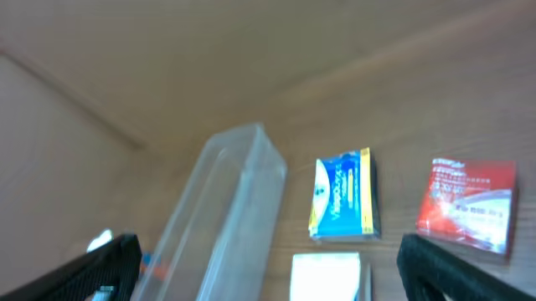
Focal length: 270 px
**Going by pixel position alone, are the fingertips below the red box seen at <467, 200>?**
Yes.

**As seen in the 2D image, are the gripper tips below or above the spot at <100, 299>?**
Above.

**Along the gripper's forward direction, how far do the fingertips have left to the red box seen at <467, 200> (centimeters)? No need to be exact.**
Approx. 15 cm.

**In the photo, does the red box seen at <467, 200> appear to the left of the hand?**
No.

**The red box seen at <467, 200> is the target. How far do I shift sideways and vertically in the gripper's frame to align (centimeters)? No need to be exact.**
Right: 19 cm; down: 8 cm.

